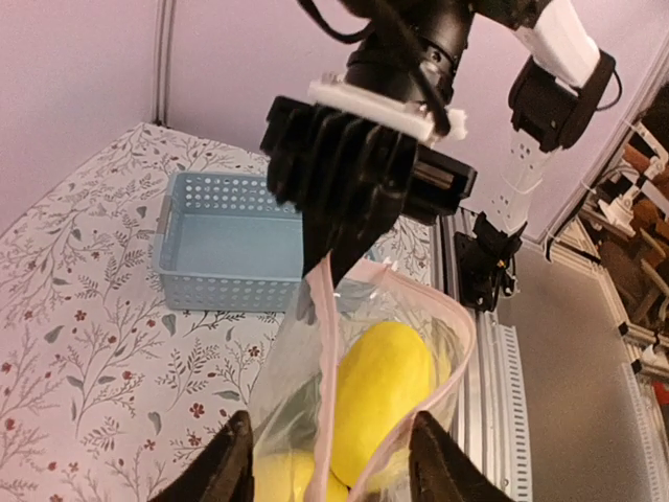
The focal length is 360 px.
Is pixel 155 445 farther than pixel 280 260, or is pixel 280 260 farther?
pixel 280 260

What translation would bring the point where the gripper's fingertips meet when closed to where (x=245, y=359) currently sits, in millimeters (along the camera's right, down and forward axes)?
(-106, 86, 319)

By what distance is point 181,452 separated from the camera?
31.0 cm

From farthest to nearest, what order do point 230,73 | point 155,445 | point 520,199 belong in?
point 230,73
point 520,199
point 155,445

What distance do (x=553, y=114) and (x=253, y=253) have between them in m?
0.452

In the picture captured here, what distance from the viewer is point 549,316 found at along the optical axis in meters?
0.619

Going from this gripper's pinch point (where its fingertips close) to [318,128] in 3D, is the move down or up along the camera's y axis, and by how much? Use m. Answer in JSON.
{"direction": "up", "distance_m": 0.081}

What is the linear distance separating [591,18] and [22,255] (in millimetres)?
1072

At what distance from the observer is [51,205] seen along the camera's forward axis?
484 millimetres

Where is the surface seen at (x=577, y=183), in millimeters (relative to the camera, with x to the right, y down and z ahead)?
(576, -145, 691)

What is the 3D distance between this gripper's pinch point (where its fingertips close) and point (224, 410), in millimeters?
321

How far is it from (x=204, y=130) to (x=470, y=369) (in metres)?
0.770

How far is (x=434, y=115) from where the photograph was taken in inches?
3.62

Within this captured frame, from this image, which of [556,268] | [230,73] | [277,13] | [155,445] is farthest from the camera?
[556,268]

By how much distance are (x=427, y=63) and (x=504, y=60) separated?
23.16 inches

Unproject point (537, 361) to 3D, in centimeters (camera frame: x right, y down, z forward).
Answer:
(35.8, 20.1, 52.7)

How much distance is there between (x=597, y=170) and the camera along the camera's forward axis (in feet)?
2.118

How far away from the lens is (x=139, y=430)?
31.0cm

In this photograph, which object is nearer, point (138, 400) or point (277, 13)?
point (138, 400)

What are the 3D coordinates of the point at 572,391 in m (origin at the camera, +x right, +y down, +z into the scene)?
(0.423, 0.257, 0.493)

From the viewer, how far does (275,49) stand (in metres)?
0.659

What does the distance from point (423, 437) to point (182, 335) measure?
0.395 meters

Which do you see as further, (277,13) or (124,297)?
(277,13)

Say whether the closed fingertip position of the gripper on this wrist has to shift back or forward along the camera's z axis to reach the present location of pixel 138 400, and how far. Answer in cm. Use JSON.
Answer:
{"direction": "forward", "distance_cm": 24.1}

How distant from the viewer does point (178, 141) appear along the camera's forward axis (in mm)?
711

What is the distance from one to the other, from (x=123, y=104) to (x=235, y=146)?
275 mm

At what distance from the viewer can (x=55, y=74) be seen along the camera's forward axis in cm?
41.8
